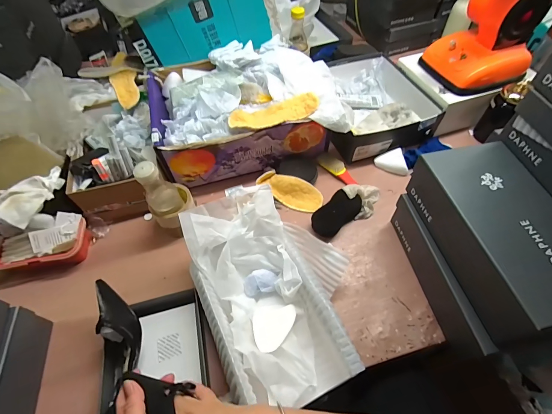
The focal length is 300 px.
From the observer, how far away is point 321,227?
0.653 meters

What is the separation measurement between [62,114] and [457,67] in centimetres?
90.8

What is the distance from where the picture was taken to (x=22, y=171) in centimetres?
61.5

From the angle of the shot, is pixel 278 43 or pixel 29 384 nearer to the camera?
pixel 29 384

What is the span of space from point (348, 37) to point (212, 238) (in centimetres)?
91.4

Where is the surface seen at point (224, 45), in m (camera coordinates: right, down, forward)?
(-0.134, -0.421, 0.783)

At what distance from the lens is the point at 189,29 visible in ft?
2.414

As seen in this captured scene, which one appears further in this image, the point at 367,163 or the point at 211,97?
the point at 367,163

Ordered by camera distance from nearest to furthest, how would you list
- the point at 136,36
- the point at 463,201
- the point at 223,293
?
the point at 463,201 → the point at 223,293 → the point at 136,36

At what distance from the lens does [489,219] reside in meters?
0.430

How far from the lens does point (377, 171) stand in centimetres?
74.3

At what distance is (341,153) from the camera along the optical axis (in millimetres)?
780

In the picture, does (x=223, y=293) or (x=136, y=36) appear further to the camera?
(x=136, y=36)

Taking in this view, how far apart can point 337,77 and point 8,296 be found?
0.950m

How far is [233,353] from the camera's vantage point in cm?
44.0

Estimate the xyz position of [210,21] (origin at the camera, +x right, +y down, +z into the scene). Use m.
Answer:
(-0.160, -0.453, 0.735)

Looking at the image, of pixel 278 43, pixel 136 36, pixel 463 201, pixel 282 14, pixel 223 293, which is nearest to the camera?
pixel 463 201

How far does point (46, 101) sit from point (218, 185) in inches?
14.94

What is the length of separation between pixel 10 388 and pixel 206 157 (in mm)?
502

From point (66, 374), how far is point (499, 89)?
106.1 cm

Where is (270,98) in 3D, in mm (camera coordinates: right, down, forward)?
(-12, -261, 718)

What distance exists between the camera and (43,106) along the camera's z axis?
2.000 ft

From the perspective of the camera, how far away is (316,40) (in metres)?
1.094
